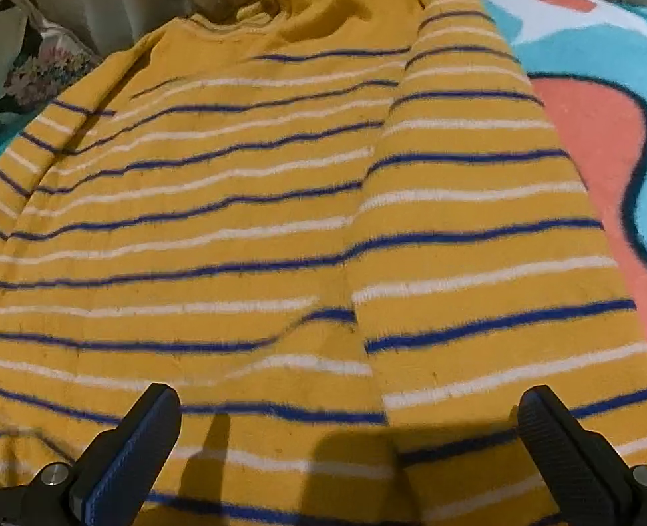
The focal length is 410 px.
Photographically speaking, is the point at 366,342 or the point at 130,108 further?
the point at 130,108

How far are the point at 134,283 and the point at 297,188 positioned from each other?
4.12 inches

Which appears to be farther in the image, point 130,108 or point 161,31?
point 161,31

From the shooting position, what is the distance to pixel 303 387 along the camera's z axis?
15.2 cm

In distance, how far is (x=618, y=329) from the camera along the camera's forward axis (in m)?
0.14

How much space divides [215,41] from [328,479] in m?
0.35

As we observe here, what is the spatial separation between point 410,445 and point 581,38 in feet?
1.02

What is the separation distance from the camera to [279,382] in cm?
15.6

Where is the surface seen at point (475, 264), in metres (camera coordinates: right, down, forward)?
(0.062, 0.001, 0.160)

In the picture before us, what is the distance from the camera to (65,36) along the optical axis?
0.35 m

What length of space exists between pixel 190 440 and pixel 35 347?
0.463ft

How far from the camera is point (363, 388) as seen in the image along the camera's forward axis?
0.482ft

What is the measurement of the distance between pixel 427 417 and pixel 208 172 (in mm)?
185

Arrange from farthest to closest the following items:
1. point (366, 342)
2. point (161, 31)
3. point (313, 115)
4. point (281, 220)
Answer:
point (161, 31)
point (313, 115)
point (281, 220)
point (366, 342)

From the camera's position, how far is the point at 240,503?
0.13m

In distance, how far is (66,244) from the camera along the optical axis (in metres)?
0.24

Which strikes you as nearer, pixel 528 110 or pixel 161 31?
pixel 528 110

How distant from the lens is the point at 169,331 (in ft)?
0.62

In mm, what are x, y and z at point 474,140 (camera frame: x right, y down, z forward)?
(75, -62, 188)

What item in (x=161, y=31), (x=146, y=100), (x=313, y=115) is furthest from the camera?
(x=161, y=31)

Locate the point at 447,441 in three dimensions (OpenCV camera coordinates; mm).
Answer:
(43, 63, 130)

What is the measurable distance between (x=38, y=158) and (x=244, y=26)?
21.2 cm

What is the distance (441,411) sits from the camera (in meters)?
0.14
